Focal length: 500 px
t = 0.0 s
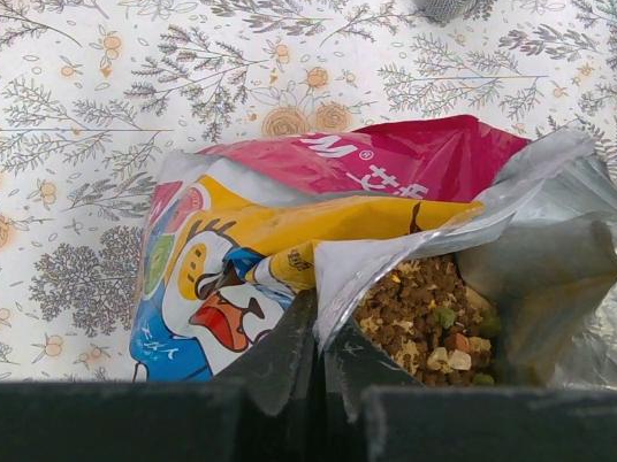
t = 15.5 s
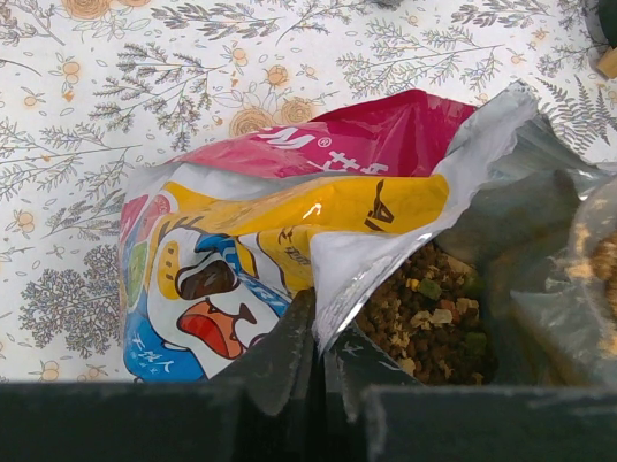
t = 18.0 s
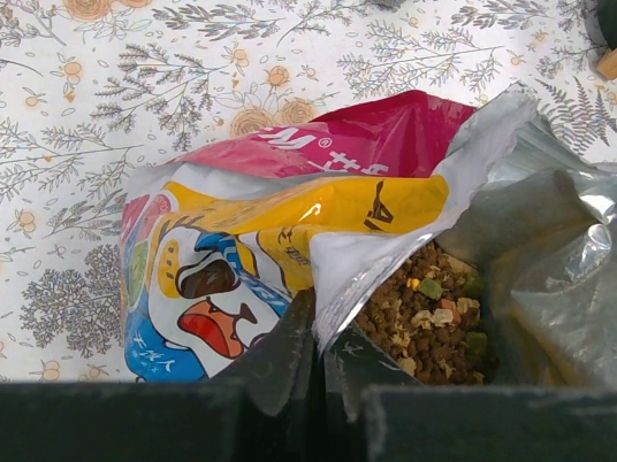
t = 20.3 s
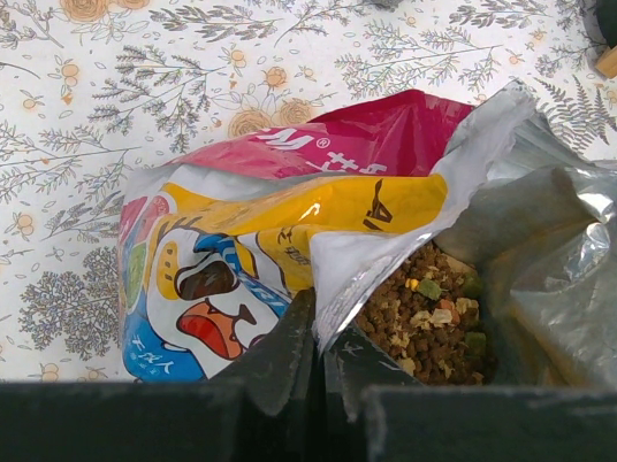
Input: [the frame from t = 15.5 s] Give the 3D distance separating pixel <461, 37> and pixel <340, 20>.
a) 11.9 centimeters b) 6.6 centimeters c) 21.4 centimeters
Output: a) 11.9 centimeters
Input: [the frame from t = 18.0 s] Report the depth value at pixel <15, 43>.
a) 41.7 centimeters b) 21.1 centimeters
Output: a) 41.7 centimeters
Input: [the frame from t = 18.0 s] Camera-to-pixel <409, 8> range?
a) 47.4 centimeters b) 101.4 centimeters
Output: a) 47.4 centimeters
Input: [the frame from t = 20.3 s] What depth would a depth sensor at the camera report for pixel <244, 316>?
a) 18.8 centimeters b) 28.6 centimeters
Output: a) 18.8 centimeters
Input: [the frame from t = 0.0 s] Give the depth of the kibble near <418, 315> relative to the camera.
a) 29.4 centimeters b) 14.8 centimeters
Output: a) 29.4 centimeters
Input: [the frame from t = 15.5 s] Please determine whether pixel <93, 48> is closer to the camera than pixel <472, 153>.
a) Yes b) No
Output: b) No
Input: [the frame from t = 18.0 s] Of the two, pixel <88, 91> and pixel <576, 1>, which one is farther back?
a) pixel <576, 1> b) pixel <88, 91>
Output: a) pixel <576, 1>
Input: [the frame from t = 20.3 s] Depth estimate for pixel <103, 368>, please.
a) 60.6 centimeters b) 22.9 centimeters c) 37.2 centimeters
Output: c) 37.2 centimeters
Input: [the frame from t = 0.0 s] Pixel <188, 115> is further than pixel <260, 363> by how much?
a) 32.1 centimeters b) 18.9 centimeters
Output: a) 32.1 centimeters
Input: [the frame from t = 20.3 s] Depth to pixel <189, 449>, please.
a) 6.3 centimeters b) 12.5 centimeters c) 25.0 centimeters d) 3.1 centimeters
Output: d) 3.1 centimeters
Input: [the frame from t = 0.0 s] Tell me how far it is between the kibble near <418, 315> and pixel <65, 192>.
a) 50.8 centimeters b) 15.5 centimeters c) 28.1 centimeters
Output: c) 28.1 centimeters
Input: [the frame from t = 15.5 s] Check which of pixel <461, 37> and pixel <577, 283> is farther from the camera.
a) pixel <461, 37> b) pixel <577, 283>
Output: a) pixel <461, 37>
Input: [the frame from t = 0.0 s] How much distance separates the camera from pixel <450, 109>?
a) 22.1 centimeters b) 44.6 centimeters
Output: b) 44.6 centimeters
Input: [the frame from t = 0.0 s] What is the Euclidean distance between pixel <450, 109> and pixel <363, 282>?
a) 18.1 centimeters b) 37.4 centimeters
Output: b) 37.4 centimeters
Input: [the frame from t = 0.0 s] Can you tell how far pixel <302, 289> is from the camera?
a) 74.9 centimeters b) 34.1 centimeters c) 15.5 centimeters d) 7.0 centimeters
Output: c) 15.5 centimeters
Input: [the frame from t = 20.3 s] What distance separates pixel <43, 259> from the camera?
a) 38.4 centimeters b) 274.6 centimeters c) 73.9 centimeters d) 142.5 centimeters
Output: a) 38.4 centimeters
